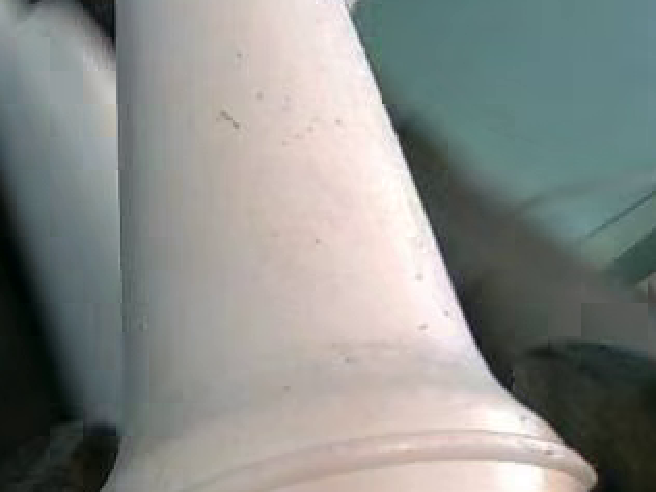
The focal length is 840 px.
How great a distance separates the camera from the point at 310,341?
0.071 m

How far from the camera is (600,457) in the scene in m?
0.071

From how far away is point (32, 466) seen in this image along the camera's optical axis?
0.073 metres

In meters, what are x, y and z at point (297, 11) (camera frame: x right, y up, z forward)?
(-0.004, 0.029, 0.106)

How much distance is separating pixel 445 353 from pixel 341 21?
0.190 ft

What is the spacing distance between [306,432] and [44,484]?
2.5cm

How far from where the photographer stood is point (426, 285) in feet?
0.261

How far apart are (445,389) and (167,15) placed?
6.0 cm

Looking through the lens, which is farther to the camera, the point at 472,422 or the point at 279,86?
the point at 279,86

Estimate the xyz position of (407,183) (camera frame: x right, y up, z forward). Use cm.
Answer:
(0.9, 0.7, 9.6)

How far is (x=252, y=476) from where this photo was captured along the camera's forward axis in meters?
0.059

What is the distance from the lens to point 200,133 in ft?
0.291

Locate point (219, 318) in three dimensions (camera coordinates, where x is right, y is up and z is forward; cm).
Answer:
(-1.0, -0.7, 7.4)

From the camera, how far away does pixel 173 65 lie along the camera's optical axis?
3.83 inches

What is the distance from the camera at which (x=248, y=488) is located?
59mm

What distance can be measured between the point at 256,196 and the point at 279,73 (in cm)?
1.9

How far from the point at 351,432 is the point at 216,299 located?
20mm

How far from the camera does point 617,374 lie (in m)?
0.076
